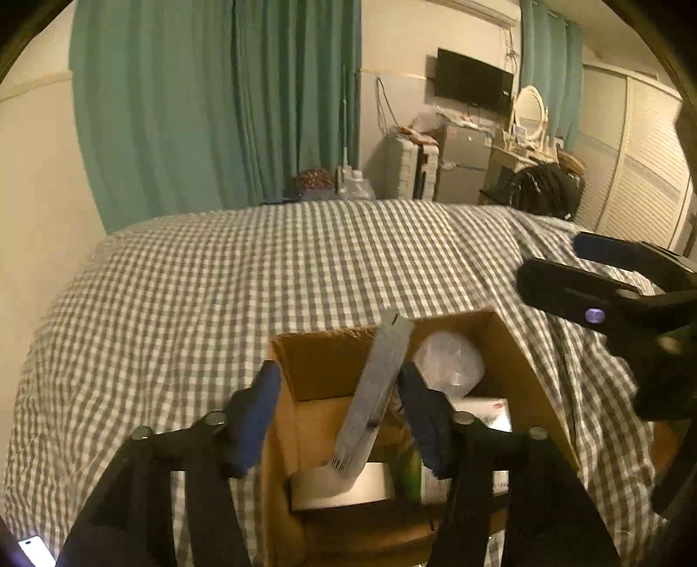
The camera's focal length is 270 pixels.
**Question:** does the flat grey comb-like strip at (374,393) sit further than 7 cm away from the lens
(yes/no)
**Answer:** yes

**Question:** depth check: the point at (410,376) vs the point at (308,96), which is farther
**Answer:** point at (308,96)

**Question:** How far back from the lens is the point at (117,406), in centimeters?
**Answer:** 24.4

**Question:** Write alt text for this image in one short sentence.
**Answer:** A gripper works over an open cardboard box on a checked bed.

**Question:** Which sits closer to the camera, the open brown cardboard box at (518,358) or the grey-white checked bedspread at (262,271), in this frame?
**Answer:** open brown cardboard box

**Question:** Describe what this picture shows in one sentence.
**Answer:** Dark gripper jaws reach toward a long grey strip over an open cardboard box of assorted items on a checked bedspread, in a room with green curtains, a wall-mounted screen and a dressing table with a mirror.

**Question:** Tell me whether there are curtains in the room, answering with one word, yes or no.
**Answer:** Yes

